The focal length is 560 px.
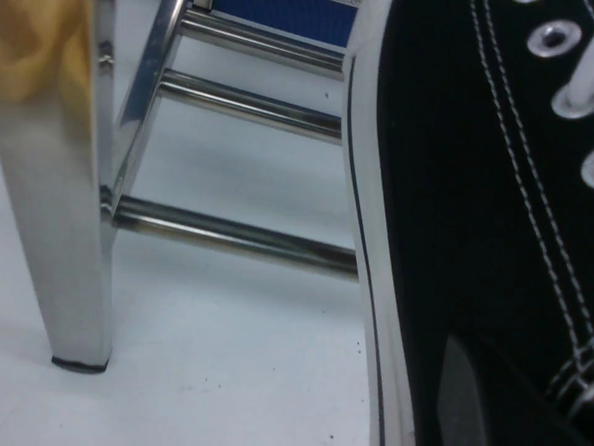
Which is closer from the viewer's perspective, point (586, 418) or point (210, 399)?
point (586, 418)

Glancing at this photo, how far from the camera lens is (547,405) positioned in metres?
0.091

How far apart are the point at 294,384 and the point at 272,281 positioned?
0.166 feet

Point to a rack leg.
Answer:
[50, 186]

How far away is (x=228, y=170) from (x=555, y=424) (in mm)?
231

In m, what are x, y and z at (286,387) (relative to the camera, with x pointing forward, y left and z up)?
(0.248, 0.005, -0.073)

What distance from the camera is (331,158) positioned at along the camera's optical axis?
0.322m

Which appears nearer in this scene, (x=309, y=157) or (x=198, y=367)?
(x=198, y=367)

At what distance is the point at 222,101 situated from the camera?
0.231 meters

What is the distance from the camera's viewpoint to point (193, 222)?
19.4cm

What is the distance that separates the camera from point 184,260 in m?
0.263

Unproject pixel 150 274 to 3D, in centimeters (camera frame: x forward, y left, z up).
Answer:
(25.5, 6.7, -2.4)

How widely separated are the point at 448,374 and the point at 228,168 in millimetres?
204

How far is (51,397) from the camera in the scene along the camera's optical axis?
0.217m

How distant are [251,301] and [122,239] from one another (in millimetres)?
68

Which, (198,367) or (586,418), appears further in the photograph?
(198,367)

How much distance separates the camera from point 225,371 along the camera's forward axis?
0.243m

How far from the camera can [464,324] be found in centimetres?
12.6
